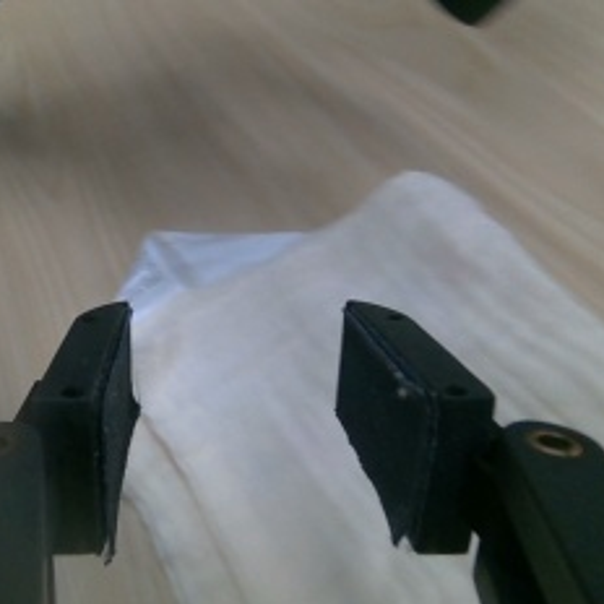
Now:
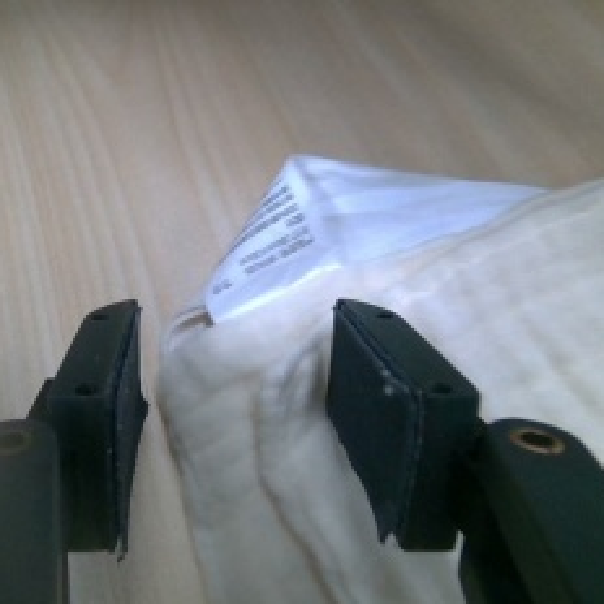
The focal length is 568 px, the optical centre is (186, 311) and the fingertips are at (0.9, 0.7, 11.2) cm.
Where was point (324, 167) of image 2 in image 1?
[174, 236]
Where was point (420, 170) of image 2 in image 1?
[236, 231]
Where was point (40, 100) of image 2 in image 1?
[5, 215]
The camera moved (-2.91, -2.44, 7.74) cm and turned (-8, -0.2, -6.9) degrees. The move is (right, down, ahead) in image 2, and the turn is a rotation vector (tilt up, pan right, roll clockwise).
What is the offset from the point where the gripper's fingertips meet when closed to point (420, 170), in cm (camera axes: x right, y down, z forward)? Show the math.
Match in image 1: (236, 231)
Lens distortion: small
With the camera's turn undone = (236, 231) rotated by (8, 0.2, 6.9) degrees = (254, 155)
Parallax in x = 254 - 420 = -166 px
Pixels from centre = 254 - 186 = 68 px
Depth = (focal length * move right - pixels from centre * move ahead) / parallax = (568 * (-2.91) - 68 * 7.74) / (-166) = (-1652.88 - 526.32) / (-166) = -2179.2 / (-166) = 13.1 cm
Right of the camera = (x - centre x) * depth / focal length = (420 - 186) * 13.1 / 568 = 5.4 cm
Down from the camera = (y - centre y) * depth / focal length = (170 - 311) * 13.1 / 568 = -3.3 cm
Offset = (right, down, depth) - fingertips = (5.4, -3.3, 13.1) - (0.9, 0.7, 11.2) = (4.5, -4.0, 1.9) cm
Is that point where the fingertips would close? no
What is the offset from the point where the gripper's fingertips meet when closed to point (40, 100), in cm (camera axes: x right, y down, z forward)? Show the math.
Match in image 1: (5, 215)
Lens distortion: small, but the point shifts too little to triangulate reliably
Depth: about 17.0 cm
Right of the camera = (x - centre x) * depth / focal length = (40 - 186) * 17.0 / 568 = -4.4 cm
Down from the camera = (y - centre y) * depth / focal length = (100 - 311) * 17.0 / 568 = -6.3 cm
Offset = (right, down, depth) - fingertips = (-4.4, -6.3, 17.0) - (0.9, 0.7, 11.2) = (-5.3, -7.0, 5.8) cm
Is that point where the fingertips would close? no
